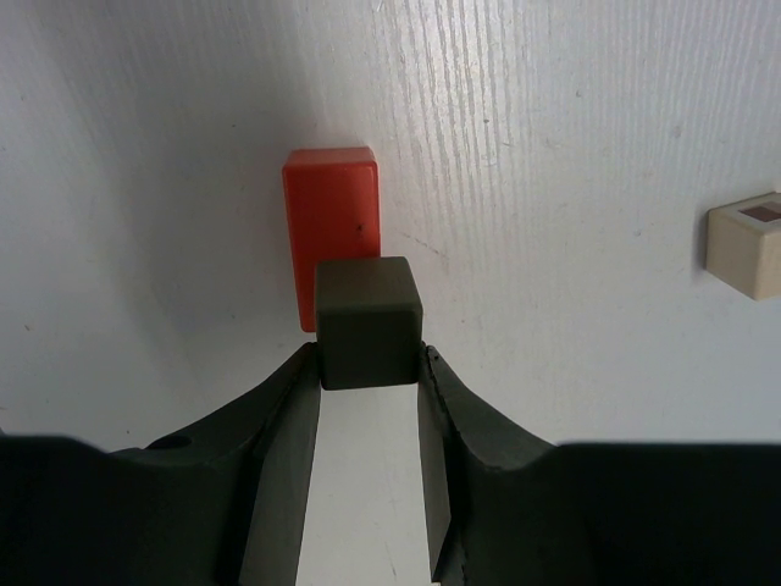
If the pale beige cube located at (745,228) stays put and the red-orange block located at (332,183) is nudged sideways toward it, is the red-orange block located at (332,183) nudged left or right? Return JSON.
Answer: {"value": "right"}
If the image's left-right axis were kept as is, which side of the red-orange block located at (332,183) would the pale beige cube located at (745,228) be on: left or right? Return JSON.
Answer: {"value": "right"}
